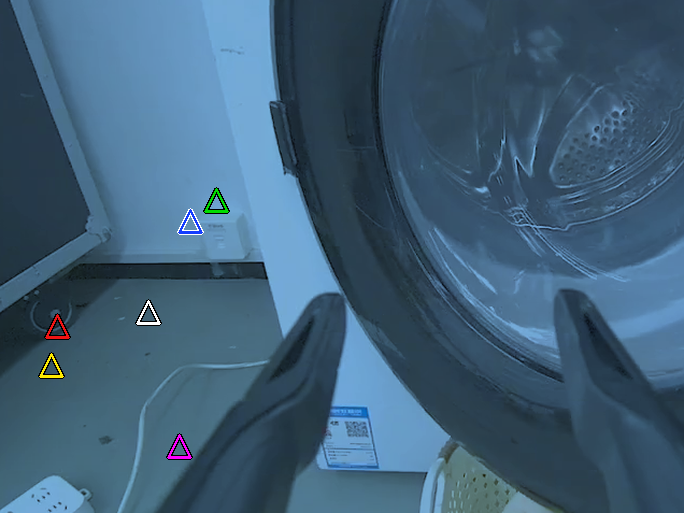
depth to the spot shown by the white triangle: 1.26 meters.
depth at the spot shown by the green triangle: 1.24 meters.
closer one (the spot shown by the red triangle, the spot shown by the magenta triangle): The spot shown by the magenta triangle.
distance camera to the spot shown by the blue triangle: 1.28 meters.
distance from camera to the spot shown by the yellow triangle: 1.14 meters.
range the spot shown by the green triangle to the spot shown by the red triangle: 0.42 meters.
